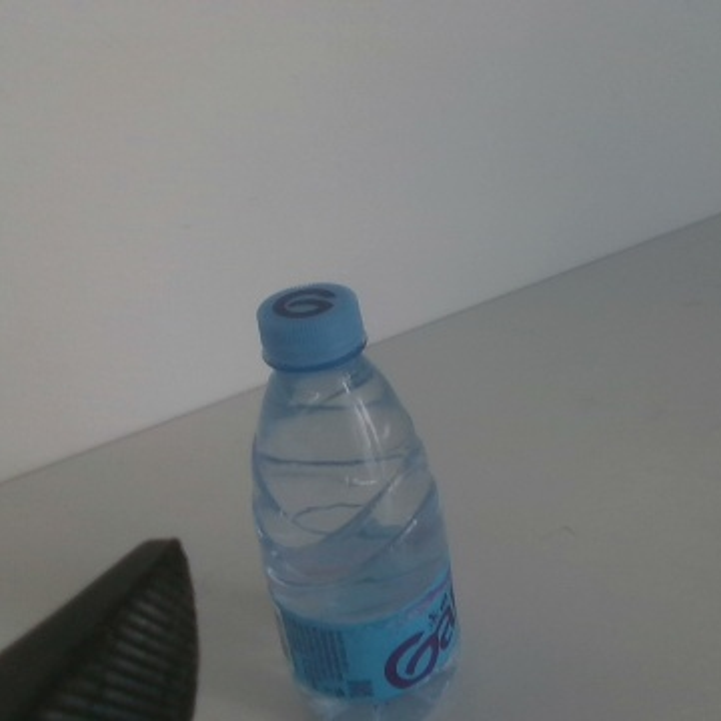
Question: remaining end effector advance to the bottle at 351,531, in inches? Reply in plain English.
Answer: In the gripper's forward direction, the gap from the tips to the bottle at 351,531 measures 6.2 inches.

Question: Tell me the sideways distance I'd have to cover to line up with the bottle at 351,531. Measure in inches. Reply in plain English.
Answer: The arm's lateral step to align the jaws with the bottle at 351,531 is 1.4 inches to the left.

